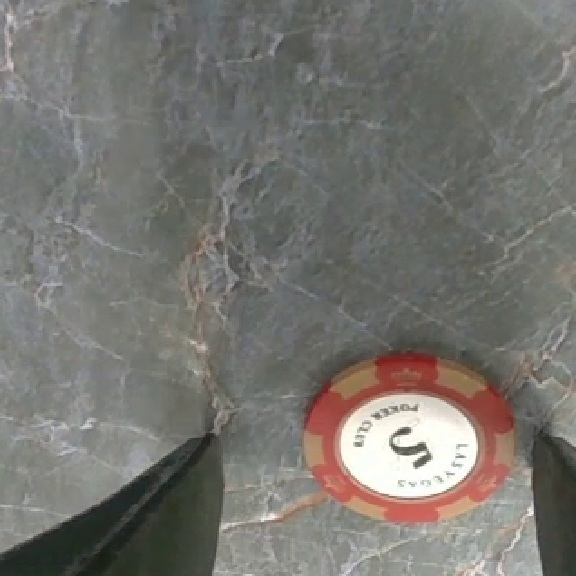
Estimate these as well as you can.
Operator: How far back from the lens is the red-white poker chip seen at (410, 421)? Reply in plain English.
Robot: I'd say 142 millimetres.
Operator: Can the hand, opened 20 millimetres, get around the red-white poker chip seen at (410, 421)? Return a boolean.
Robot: false
